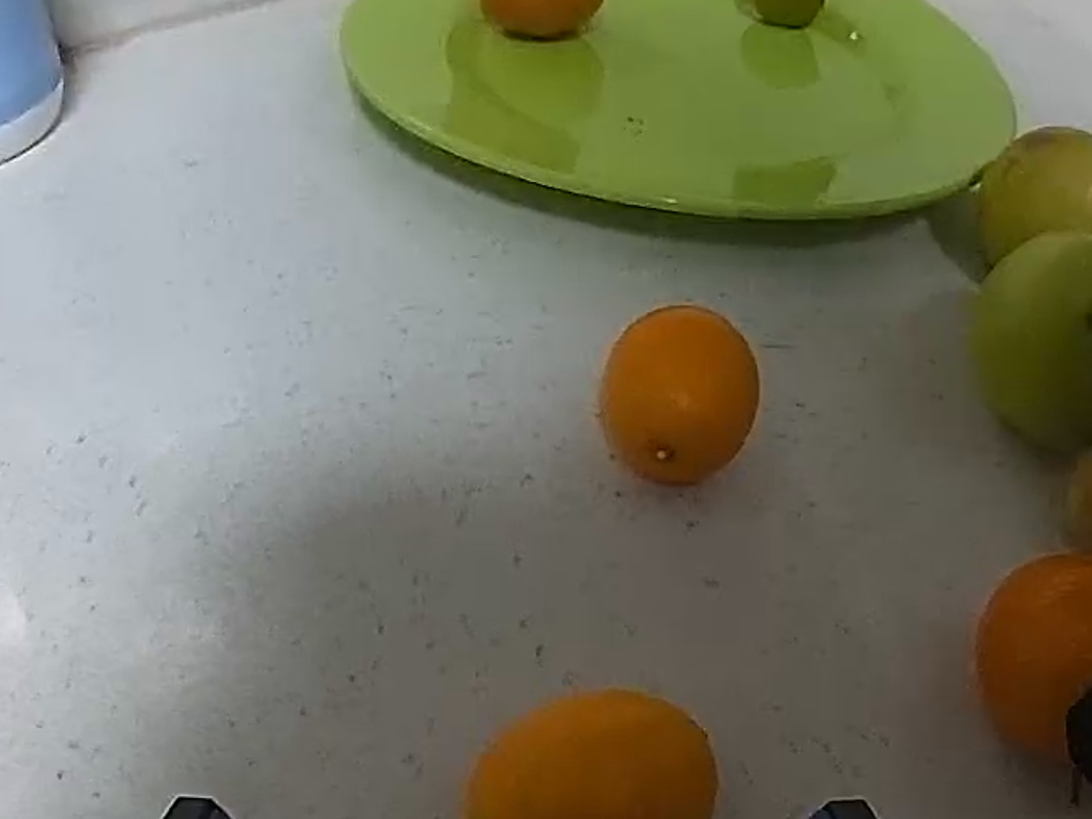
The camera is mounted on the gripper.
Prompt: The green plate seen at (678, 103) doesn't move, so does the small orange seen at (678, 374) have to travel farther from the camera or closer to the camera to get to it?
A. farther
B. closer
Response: A

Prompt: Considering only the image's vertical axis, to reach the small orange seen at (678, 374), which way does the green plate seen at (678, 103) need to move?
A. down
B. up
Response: A

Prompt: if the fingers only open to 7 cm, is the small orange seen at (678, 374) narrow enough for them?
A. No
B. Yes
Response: B

